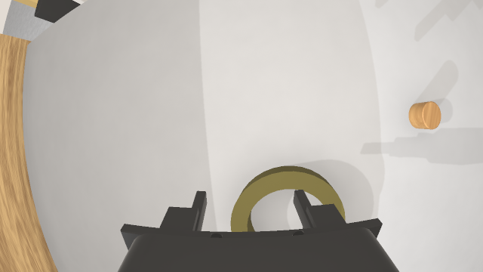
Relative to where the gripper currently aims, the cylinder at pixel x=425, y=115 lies 16.5 cm to the right and 5.0 cm up.
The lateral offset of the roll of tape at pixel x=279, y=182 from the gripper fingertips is 2.8 cm to the right.
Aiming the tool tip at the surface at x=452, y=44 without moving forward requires 25.1 cm to the right and 13.6 cm up.
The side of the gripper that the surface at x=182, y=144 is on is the left.
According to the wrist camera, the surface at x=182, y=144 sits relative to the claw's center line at 0.3 cm up.
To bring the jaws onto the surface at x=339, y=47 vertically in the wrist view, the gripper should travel 10.5 cm up.
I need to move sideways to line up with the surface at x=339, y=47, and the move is 9.3 cm to the right.
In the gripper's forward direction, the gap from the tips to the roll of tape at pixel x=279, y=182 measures 4.5 cm.
